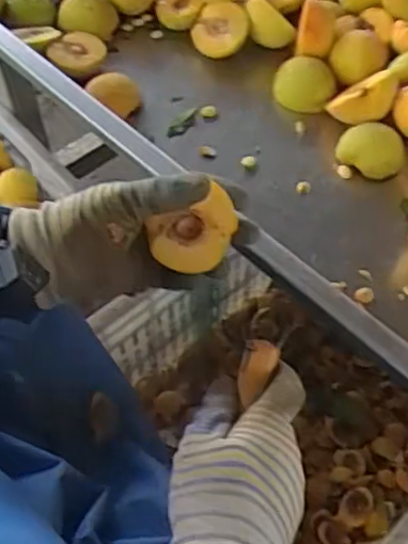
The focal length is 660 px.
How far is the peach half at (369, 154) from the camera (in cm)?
65.3
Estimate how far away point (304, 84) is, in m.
0.71
